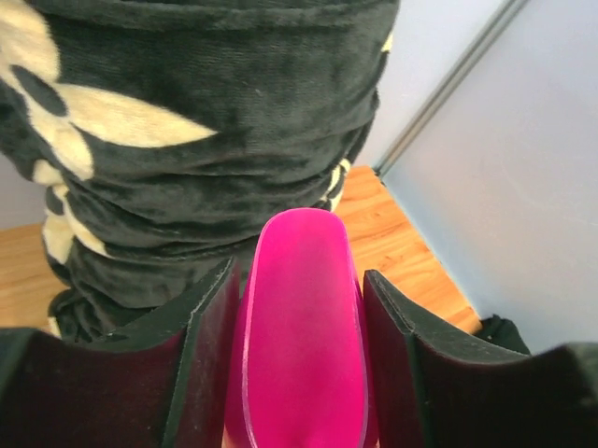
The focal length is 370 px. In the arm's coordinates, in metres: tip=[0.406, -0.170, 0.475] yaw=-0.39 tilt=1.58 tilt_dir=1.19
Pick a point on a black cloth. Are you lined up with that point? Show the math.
Black cloth: pixel (173, 123)
Where the gripper would land if it went straight down: (302, 272)
Error right in the picture ≈ -0.077 m
Error up in the picture ≈ 0.111 m
Picture right, in the arm's axes = (cos(yaw), sin(yaw)) = (cos(-0.39), sin(-0.39)) = (0.925, -0.380)
Picture up, in the arm's axes = (-sin(yaw), cos(yaw)) = (0.380, 0.925)
Move = error right × picture right + error up × picture up = -0.077 × (0.925, -0.380) + 0.111 × (0.380, 0.925) = (-0.029, 0.132) m
New position = tip + move = (0.406, -0.170) + (-0.029, 0.132) = (0.377, -0.038) m
Distance to move = √((-0.029)² + 0.132²) = 0.135 m
Lined up (within 0.02 m)? 0.135 ≥ 0.02, so no
